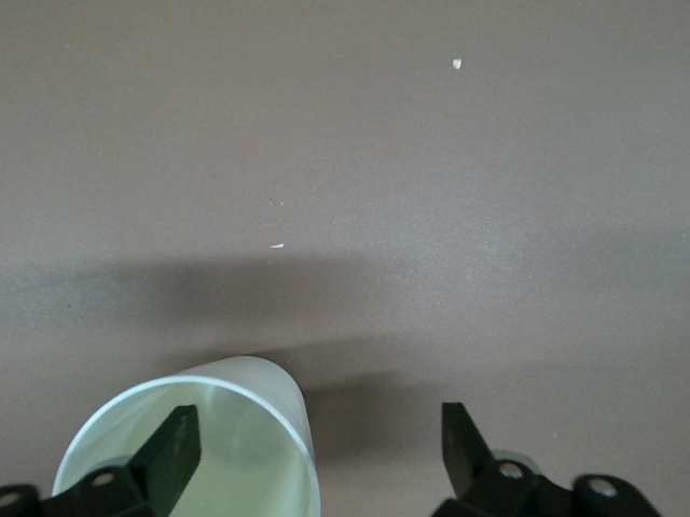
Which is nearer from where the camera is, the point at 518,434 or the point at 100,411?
the point at 100,411

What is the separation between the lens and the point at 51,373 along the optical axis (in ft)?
0.64

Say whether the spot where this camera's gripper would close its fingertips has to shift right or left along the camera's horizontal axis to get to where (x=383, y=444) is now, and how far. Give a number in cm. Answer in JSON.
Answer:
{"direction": "right", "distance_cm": 2.8}

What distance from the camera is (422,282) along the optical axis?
0.20 m

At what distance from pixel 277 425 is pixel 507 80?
0.20 metres

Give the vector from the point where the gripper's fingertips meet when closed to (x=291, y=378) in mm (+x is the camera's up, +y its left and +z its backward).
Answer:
(3, 16, -34)

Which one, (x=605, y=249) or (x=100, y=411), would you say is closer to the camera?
(x=100, y=411)

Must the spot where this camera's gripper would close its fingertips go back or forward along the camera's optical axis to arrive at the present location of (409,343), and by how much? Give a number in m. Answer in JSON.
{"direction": "forward", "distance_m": 0.037}

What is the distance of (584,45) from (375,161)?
121 mm

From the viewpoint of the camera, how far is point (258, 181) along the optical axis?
0.20 metres

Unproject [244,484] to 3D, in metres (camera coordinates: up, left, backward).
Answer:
(-0.102, 0.047, -0.188)

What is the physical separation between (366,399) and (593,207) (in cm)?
14.6

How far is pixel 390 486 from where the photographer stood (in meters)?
0.20

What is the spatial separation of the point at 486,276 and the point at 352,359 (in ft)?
0.25

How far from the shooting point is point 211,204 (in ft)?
0.66

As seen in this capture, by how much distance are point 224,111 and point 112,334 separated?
0.12 m

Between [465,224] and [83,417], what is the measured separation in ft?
0.67

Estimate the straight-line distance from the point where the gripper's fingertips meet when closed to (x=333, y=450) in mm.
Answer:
46

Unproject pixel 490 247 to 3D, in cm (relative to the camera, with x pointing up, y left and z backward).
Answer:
(0.6, -6.9, -20.3)

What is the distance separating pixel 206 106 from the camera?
0.20 metres

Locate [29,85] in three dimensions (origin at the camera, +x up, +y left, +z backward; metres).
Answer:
(0.085, 0.155, -0.201)

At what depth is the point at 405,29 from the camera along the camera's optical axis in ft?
0.67

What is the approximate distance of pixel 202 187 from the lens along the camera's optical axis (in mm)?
201

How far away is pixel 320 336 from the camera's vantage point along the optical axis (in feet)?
0.66
